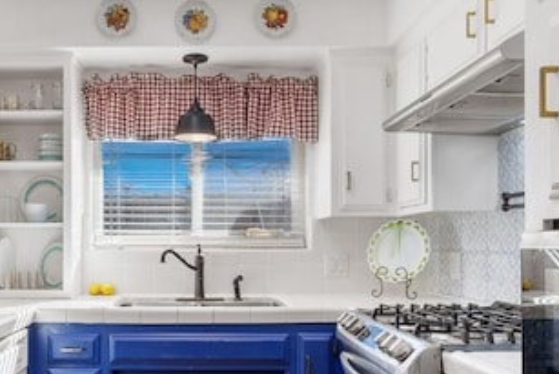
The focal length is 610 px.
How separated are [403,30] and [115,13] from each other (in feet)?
4.40

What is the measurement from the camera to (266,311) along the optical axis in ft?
8.43

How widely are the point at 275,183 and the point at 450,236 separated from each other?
0.96m

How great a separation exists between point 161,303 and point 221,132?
3.25ft

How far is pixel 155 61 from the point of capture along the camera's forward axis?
128 inches

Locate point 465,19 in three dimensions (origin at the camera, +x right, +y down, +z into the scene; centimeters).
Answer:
(64, -58, 233)

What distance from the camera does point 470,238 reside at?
9.78 feet

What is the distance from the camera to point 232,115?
11.0 feet

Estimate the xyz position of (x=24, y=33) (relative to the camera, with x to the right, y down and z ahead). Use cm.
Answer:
(-124, -74, 291)

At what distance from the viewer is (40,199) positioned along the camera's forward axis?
123 inches

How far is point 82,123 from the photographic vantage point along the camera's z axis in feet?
10.6

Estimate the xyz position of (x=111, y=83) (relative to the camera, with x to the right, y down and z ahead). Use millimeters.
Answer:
(-906, -554, 3260)

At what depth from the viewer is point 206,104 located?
3.34 meters

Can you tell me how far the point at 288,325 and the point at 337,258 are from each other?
2.79 feet

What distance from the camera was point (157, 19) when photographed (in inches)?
118

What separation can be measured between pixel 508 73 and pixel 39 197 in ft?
7.65

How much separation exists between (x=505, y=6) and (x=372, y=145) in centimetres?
113

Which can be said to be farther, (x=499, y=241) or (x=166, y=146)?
(x=166, y=146)

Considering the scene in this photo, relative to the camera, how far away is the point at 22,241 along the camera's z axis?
311 cm

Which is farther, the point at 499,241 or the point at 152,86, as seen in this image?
the point at 152,86

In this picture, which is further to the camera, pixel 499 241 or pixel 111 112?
pixel 111 112
